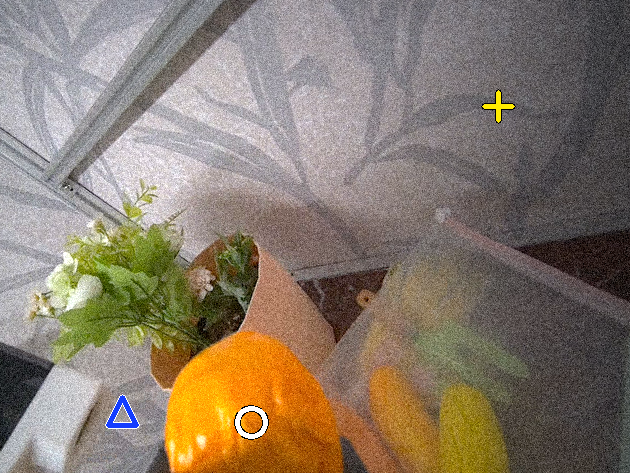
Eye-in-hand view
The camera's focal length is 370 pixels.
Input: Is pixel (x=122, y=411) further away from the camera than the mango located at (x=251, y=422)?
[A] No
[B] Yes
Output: [B]
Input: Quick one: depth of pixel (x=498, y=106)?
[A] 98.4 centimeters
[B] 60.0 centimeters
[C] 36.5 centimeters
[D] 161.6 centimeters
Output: [C]
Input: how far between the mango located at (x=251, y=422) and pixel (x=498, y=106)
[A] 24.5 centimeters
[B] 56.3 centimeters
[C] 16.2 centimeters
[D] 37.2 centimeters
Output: [D]
